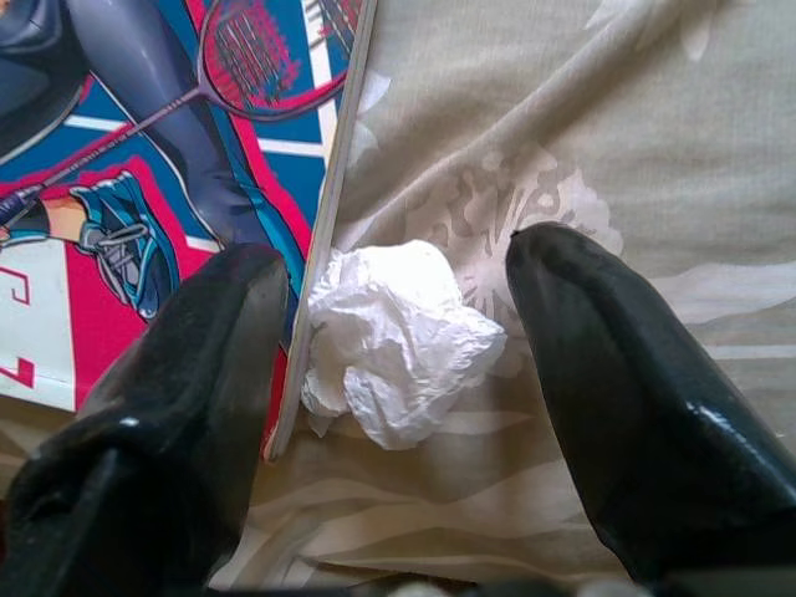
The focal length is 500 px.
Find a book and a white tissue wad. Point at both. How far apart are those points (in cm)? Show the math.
Book: at (239, 164), depth: about 12.4 cm
White tissue wad: at (399, 345), depth: about 10.3 cm
Gap in the image plane: about 5.8 cm
Depth gap = 12.4 - 10.3 = 2.1 cm
Total distance = sqrt(gap in the image plane^2 + depth gap^2) = sqrt(5.8^2 + 2.1^2) = 6.2 cm
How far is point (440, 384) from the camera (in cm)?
10.1
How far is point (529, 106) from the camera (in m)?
0.12
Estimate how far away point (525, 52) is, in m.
0.12
